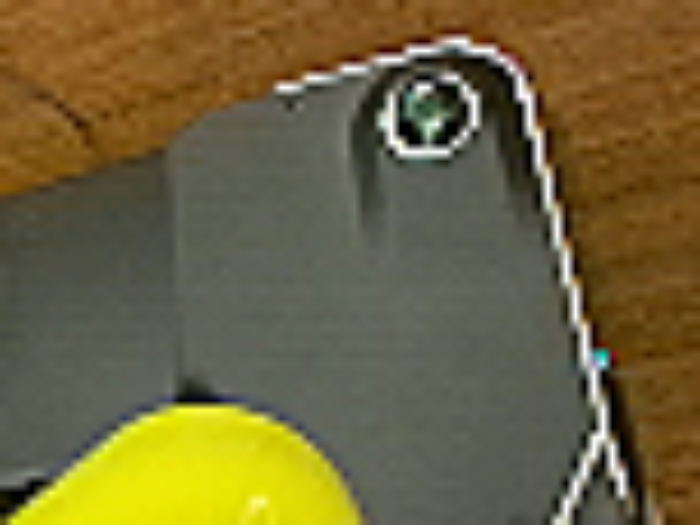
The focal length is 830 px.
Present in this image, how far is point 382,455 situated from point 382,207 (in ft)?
0.48

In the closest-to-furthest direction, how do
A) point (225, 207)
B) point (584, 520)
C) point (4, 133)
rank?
point (584, 520)
point (225, 207)
point (4, 133)

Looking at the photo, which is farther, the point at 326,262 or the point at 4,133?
the point at 4,133

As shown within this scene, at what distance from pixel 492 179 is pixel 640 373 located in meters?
0.23

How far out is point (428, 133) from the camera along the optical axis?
499 millimetres

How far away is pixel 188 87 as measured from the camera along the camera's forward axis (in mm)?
813

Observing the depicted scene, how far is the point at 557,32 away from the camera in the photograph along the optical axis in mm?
716

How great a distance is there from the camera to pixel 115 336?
1.848ft

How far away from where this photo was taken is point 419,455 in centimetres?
43.9

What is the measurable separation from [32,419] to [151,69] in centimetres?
41.0

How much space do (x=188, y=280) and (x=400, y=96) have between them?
17.1 cm

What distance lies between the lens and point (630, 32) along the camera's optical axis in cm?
70.4

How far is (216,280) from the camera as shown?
513 mm

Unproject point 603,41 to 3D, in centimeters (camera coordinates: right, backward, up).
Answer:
(19.8, -70.7, 17.5)

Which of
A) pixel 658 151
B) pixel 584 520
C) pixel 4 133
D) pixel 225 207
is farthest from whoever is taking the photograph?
pixel 4 133

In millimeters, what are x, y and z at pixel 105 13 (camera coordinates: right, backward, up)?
(-255, -863, 260)

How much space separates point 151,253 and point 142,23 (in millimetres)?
364

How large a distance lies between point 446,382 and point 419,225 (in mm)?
93

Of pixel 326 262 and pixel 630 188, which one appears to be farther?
pixel 630 188

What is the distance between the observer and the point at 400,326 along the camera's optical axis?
47.0 cm

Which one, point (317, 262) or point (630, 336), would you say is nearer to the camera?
point (317, 262)

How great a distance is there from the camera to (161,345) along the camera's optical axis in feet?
1.79

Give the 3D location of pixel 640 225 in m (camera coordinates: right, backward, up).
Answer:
(0.214, -0.659, 0.026)
